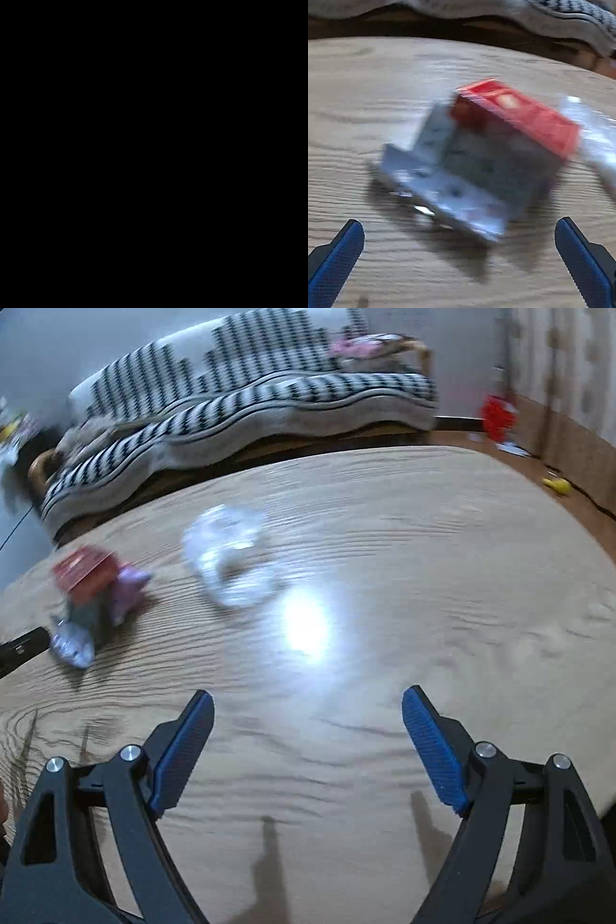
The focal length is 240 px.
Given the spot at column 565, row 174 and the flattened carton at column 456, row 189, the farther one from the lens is the spot at column 565, row 174.
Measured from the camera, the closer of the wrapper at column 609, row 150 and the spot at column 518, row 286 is the spot at column 518, row 286.
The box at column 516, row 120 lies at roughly 146 millimetres from the camera.
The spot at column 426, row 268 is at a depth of 148 millimetres.
